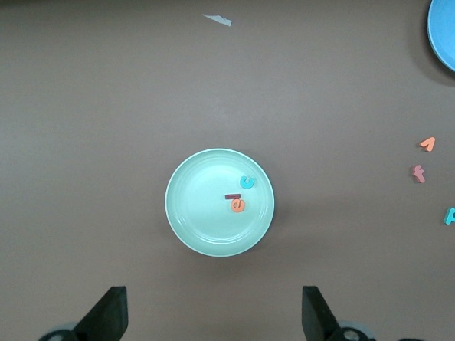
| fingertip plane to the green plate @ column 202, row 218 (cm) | 39.0 |
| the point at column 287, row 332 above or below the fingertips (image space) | below |
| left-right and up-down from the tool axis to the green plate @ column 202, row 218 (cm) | left: 5.0, down: 4.4 |
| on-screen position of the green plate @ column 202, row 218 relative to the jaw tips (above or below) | above |
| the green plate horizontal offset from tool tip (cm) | left: 5.0 |
